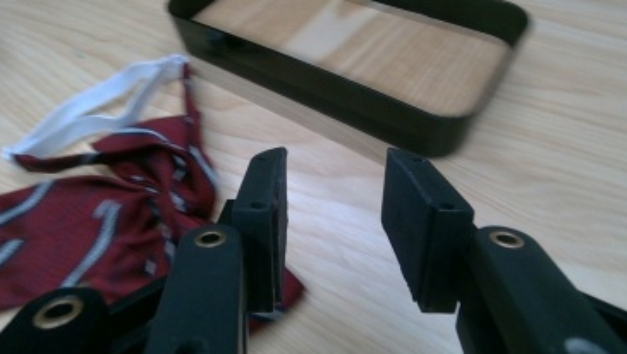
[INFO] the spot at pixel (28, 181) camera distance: 19.6 centimetres.
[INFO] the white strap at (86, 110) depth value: 22.1 centimetres.
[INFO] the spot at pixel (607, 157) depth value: 17.5 centimetres.
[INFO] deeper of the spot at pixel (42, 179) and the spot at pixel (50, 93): The spot at pixel (50, 93).
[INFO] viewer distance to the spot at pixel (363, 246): 16.0 centimetres.
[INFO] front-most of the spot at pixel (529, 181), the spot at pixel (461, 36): The spot at pixel (529, 181).
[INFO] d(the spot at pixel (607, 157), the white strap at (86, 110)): 28.0 centimetres.
